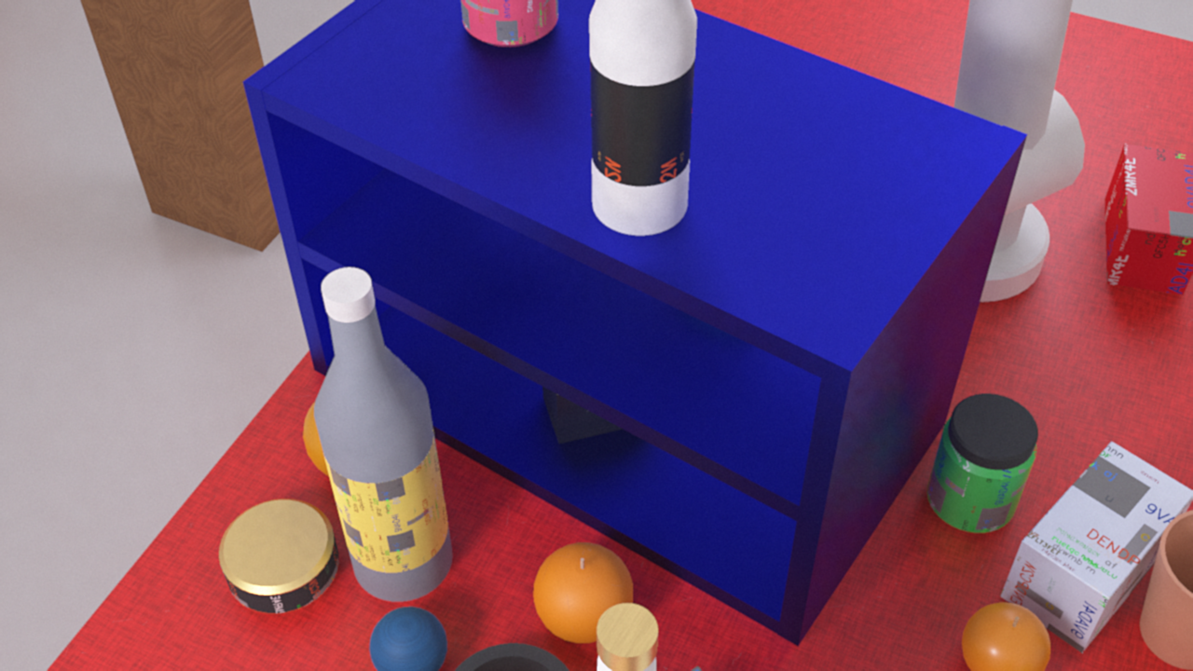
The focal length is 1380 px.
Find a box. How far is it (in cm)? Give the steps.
Position in the image: (1150, 220)
Endpoints: (1148, 147), (1148, 289)
Span in the image = 289 − 147 = 142 px
Actual span ≈ 13.3 cm
Depth = focal length × actual span ÷ span in the image = 1380 × 13.3 ÷ 142 = 129.3 cm
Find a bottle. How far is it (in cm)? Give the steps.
Position in the image: (380, 451)
Endpoints: (323, 447), (430, 420)
Span in the image = √((430 − 323)² + (447 − 420)²) = 110 px
Actual span ≈ 7.2 cm
Depth = focal length × actual span ÷ span in the image = 1380 × 7.2 ÷ 110 = 90.3 cm
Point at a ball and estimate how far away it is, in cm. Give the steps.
Position in the image: (408, 641)
Endpoints: (370, 638), (445, 638)
Span in the image = 445 − 370 = 75 px
Actual span ≈ 5.2 cm
Depth = focal length × actual span ÷ span in the image = 1380 × 5.2 ÷ 75 = 95.7 cm
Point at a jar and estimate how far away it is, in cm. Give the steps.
Position in the image: (982, 462)
Endpoints: (960, 529), (1004, 396)
Span in the image = √((1004 − 960)² + (529 − 396)²) = 140 px
Actual span ≈ 10.9 cm
Depth = focal length × actual span ÷ span in the image = 1380 × 10.9 ÷ 140 = 107.4 cm
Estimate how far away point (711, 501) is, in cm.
107.3
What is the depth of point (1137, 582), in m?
1.032
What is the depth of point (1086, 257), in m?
1.273
